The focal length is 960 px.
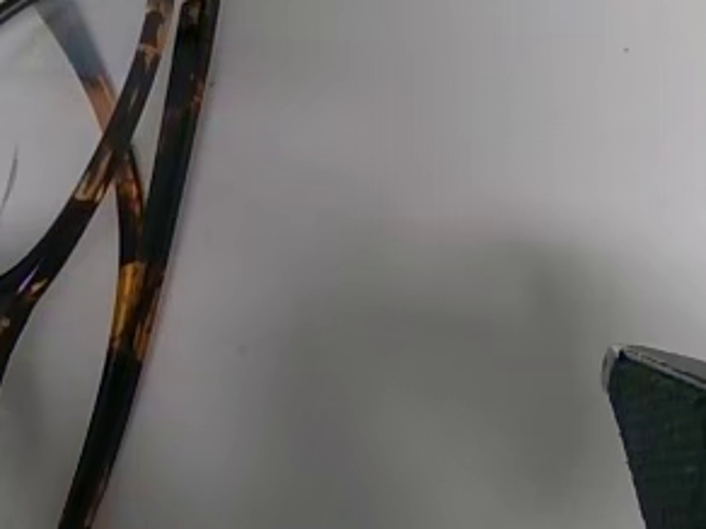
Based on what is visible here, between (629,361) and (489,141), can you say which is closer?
(629,361)

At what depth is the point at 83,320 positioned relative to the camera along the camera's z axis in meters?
0.13

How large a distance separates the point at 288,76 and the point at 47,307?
0.05 m

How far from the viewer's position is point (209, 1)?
0.461 ft

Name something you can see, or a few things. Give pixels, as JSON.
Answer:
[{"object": "glasses", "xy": [139, 237]}]

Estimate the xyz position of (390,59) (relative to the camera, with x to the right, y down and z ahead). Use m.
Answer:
(0.005, -0.029, 0.141)

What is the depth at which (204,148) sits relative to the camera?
13.6cm

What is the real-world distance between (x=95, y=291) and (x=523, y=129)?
6.3 centimetres

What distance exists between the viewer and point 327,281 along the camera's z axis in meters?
0.13

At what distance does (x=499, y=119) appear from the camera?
0.14 meters

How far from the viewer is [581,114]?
0.462ft

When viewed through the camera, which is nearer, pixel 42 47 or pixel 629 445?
pixel 629 445

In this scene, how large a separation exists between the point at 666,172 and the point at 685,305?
0.02 metres

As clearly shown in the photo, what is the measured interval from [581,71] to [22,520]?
0.10 meters

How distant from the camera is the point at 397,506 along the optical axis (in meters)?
0.12

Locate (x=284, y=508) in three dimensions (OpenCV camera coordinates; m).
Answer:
(-0.009, 0.032, 0.122)

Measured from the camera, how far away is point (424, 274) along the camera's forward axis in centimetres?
13.2

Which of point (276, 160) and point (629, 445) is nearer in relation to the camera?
point (629, 445)
